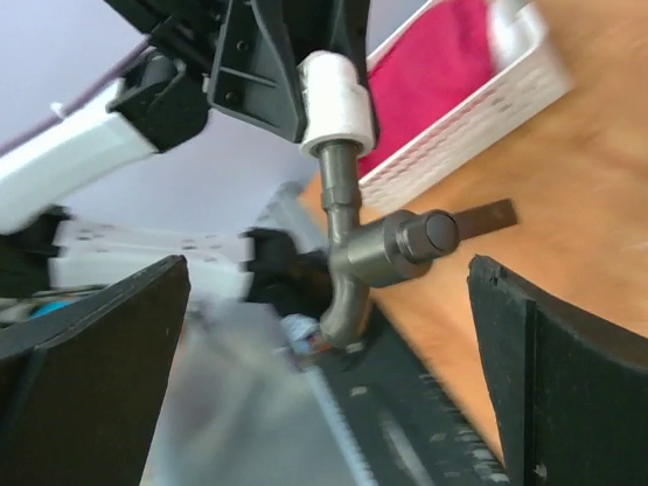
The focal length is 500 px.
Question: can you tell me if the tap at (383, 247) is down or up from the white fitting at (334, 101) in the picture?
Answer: down

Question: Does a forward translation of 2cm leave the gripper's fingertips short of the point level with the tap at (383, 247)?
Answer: yes

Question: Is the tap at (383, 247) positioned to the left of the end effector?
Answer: no

